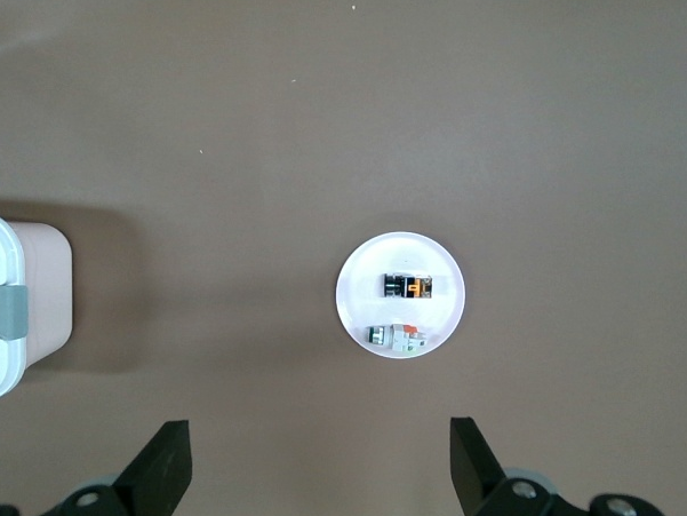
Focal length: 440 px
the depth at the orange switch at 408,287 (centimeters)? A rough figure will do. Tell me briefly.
Roughly 62 cm.
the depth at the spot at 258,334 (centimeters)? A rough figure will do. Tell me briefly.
Roughly 67 cm.
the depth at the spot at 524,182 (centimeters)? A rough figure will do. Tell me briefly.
Roughly 63 cm.
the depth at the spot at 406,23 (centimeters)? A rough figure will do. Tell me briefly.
Roughly 61 cm.
